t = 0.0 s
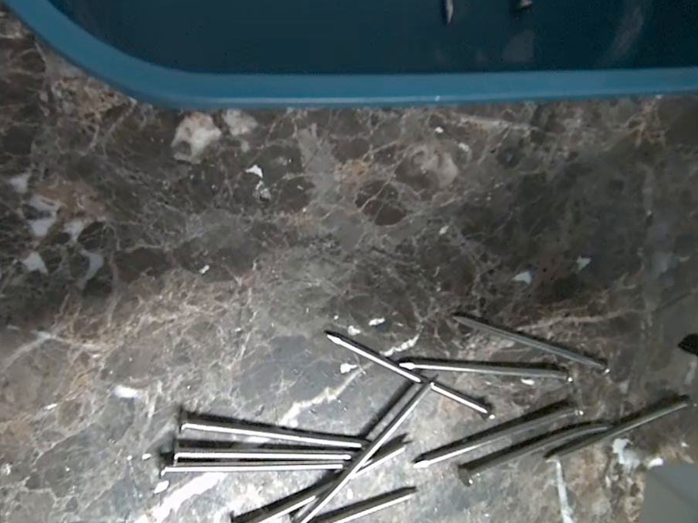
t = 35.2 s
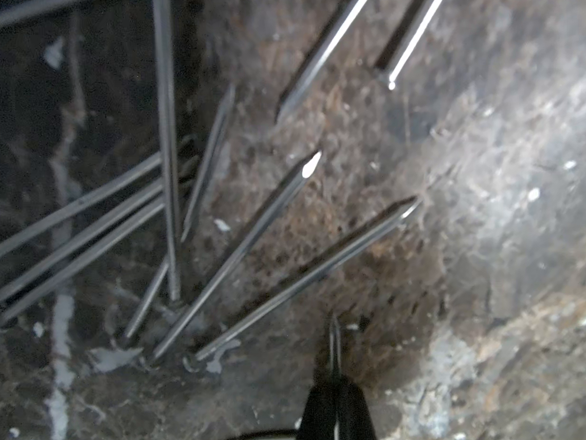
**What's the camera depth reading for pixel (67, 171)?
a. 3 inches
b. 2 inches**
a

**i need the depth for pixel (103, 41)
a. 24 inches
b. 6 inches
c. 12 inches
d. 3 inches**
d

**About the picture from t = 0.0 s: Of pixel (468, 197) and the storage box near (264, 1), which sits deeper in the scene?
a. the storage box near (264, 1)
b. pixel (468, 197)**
b

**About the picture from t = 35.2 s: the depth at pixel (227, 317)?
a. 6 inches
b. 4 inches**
b

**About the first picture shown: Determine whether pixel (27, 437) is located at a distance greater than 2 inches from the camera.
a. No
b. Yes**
b

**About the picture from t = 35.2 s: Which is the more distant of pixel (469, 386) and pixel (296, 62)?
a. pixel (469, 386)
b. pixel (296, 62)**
a

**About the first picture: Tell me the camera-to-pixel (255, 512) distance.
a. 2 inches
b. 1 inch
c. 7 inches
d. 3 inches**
c

